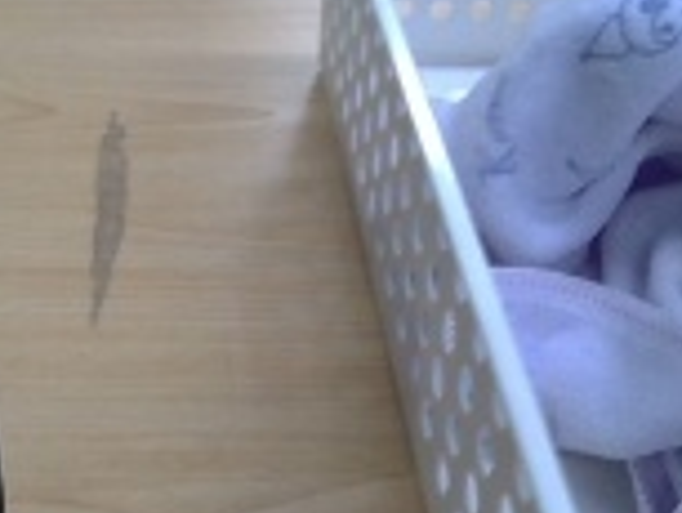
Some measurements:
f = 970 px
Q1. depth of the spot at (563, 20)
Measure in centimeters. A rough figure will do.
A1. about 23 cm

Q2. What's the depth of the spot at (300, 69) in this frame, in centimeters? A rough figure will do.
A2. about 36 cm

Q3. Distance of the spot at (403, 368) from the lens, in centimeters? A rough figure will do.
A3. about 25 cm

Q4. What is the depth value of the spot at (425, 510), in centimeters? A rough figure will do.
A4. about 24 cm

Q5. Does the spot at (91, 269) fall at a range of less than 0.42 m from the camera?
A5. yes

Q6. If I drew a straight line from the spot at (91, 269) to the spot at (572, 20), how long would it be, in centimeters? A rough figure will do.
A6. about 15 cm

